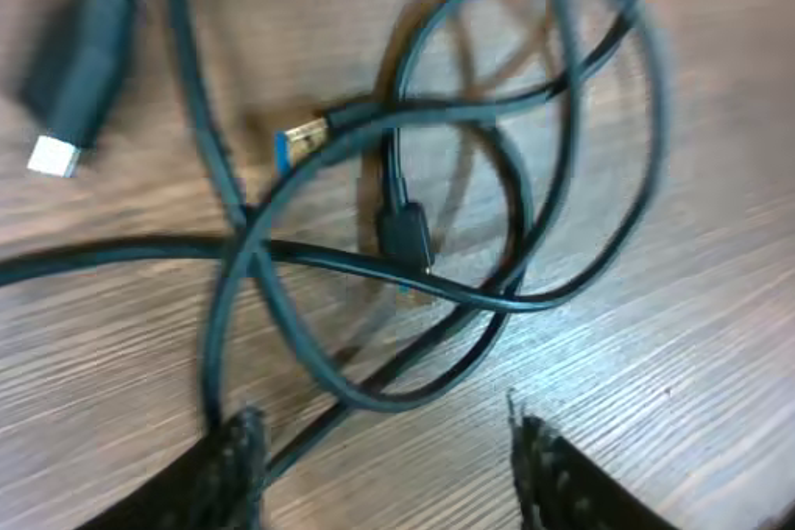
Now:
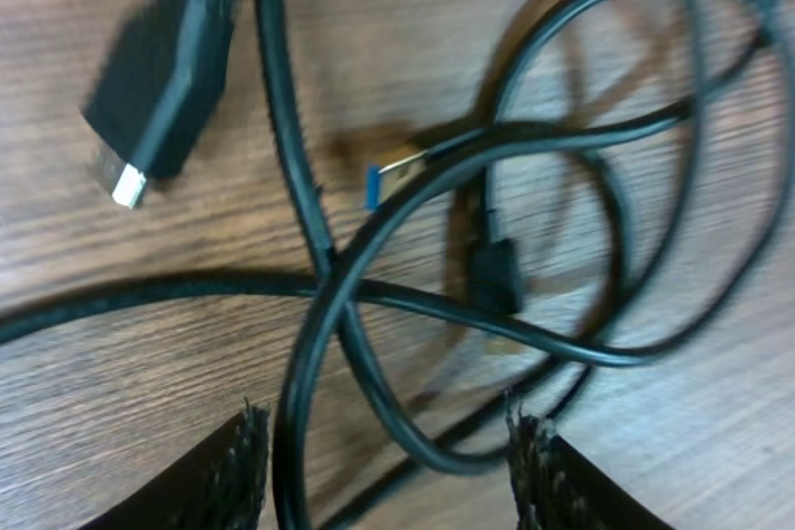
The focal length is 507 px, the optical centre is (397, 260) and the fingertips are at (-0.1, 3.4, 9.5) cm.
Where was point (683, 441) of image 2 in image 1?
[590, 386]
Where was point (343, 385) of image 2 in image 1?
[270, 343]
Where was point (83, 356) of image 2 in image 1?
[15, 321]
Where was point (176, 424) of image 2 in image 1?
[115, 383]
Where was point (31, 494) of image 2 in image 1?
out of view
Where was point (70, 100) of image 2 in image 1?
out of view
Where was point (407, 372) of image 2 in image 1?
[331, 328]
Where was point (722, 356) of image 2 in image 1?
[618, 307]
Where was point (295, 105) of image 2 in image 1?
[204, 79]
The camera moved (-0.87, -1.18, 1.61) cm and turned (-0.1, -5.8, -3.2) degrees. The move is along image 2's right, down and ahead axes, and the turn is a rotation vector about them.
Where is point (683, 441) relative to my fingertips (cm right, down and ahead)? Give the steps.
Match in image 1: (590, 386)
Lens distortion: small
With the camera's turn undone = (590, 386) rotated by (0.1, 5.8, 3.2) degrees = (643, 403)
Parallax in x = 643 - 683 = -40 px
Pixels from centre = 643 - 397 = 246 px
Depth = (focal length · move right - pixels from centre · move ahead) / parallax = (507 · (-0.87) - 246 · 1.61) / (-40) = (-441.09 - 396.06) / (-40) = -837.15 / (-40) = 20.9 cm
Right of the camera ≈ 11.9 cm
Down from the camera ≈ 7.6 cm
Offset = (right, down, depth) - fingertips = (11.9, 7.6, 20.9) - (-0.1, 3.4, 9.5) = (12.0, 4.2, 11.4) cm
Between the fingers? no
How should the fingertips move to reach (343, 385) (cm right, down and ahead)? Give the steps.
Match in image 1: (270, 343)
Lens distortion: small
With the camera's turn undone = (270, 343) rotated by (0.1, 5.8, 3.2) degrees = (319, 335)
Parallax in y = 335 - 385 = -50 px
Pixels from centre = 335 - 260 = 75 px
Depth = (focal length · move down - pixels from centre · move ahead) / parallax = (507 · (-1.18) - 75 · 1.61) / (-50) = (-598.26 - 120.75) / (-50) = -719.01 / (-50) = 14.4 cm
Right of the camera = (x - centre x) · depth / focal length = (343 - 397) · 14.4 / 507 = -1.5 cm
Down from the camera = (y - centre y) · depth / focal length = (385 - 260) · 14.4 / 507 = 3.6 cm
Offset = (right, down, depth) - fingertips = (-1.5, 3.6, 14.4) - (-0.1, 3.4, 9.5) = (-1.4, 0.2, 4.9) cm
Between the fingers? no
